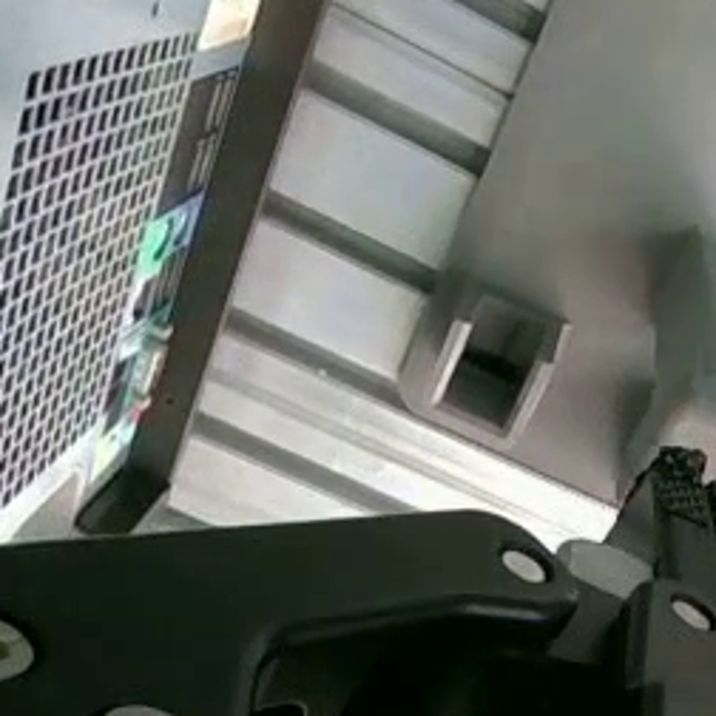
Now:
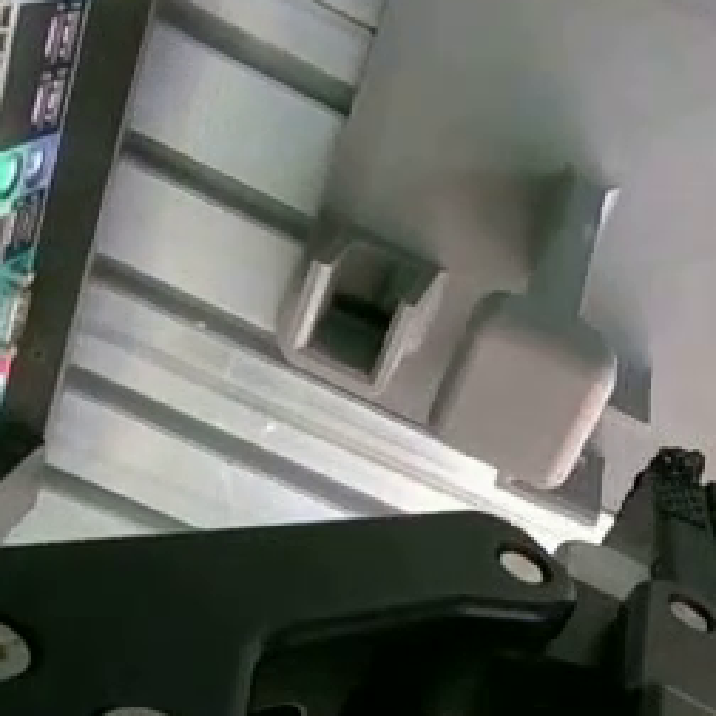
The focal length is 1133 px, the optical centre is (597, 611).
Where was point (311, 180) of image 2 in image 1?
[440, 237]
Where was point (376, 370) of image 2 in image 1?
[510, 423]
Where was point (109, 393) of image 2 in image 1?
[232, 439]
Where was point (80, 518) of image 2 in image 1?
hidden
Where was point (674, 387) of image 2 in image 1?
out of view
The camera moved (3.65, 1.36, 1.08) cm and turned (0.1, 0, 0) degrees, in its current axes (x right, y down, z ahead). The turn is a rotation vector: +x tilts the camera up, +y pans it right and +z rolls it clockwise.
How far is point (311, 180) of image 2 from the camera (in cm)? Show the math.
In image 1: (440, 237)
Lens distortion: small
With the camera's turn undone = (440, 237) rotated by (-0.1, 0, 0) degrees = (440, 239)
Parallax in x = 440 - 311 = 129 px
Pixels from centre = 440 - 597 = -157 px
Depth = (focal length * move right - pixels from centre * move ahead) / parallax = (1133 * 3.65 - (-157) * 1.08) / 129 = (4135.45 - (-169.56)) / 129 = 4305.01 / 129 = 33.4 cm
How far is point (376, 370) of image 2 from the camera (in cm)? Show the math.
In image 1: (510, 423)
Lens distortion: small
With the camera's turn undone = (510, 423) rotated by (-0.1, 0, 0) degrees = (510, 425)
Parallax in x = 510 - 376 = 134 px
Pixels from centre = 510 - 597 = -87 px
Depth = (focal length * move right - pixels from centre * move ahead) / parallax = (1133 * 3.65 - (-87) * 1.08) / 134 = (4135.45 - (-93.96)) / 134 = 4229.41 / 134 = 31.6 cm
